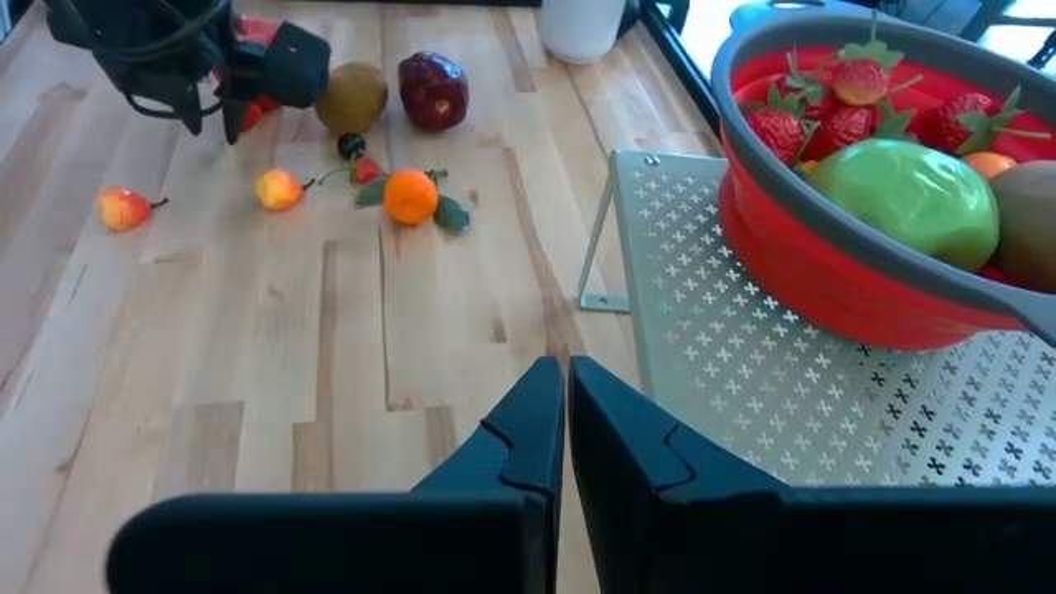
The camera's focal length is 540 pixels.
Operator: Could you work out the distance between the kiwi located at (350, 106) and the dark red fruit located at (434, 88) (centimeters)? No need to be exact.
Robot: Close to 8 cm.
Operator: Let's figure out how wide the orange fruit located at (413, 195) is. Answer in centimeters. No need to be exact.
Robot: Roughly 4 cm.
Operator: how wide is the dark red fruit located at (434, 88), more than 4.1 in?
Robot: nope
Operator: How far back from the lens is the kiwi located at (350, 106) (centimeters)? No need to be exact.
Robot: I'd estimate 48 cm.
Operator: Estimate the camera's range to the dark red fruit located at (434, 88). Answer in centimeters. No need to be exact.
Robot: 49 cm.
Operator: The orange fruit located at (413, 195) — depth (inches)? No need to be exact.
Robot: Its depth is about 17 in.
